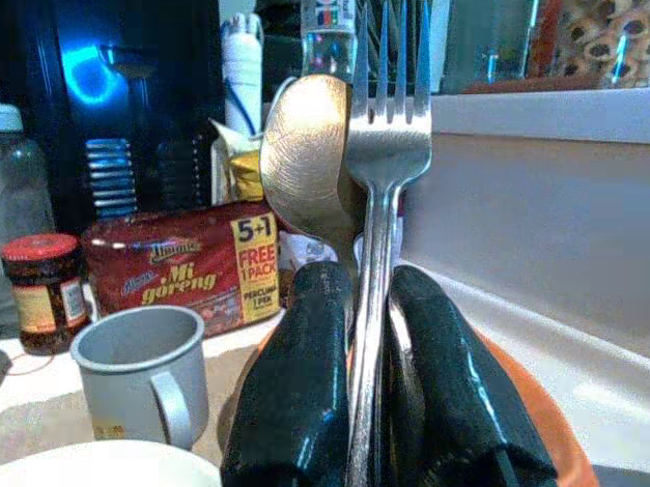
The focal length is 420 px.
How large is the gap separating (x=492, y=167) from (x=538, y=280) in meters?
0.12

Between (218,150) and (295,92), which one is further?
(218,150)

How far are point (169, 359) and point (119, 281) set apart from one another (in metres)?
0.14

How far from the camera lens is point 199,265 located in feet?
1.32

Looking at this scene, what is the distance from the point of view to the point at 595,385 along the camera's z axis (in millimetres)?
355

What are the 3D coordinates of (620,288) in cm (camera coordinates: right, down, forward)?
(24.4, 3.7, 34.4)

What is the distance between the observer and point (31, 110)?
0.45 meters

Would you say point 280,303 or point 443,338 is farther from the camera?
point 280,303

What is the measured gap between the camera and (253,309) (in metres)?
0.45

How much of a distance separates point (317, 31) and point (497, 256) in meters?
0.44

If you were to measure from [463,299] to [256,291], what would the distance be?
8.99 inches

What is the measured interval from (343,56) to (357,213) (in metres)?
0.61

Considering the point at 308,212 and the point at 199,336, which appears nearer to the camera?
the point at 308,212

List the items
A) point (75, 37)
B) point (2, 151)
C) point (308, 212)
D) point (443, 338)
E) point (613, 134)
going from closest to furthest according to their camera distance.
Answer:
point (443, 338)
point (308, 212)
point (613, 134)
point (2, 151)
point (75, 37)

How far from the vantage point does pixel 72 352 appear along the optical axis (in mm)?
262

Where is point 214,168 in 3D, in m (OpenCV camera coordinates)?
(-0.148, -0.100, 0.566)

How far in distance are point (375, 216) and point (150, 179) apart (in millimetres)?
507

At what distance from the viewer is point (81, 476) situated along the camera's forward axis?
196 mm

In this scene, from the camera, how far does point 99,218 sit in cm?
51.8

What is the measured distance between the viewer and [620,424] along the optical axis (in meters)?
0.32

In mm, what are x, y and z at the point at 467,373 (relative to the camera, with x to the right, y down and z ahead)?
(21, 19, 61)

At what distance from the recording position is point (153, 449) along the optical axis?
0.661 ft

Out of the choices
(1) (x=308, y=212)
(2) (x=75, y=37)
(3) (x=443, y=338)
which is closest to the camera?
(3) (x=443, y=338)
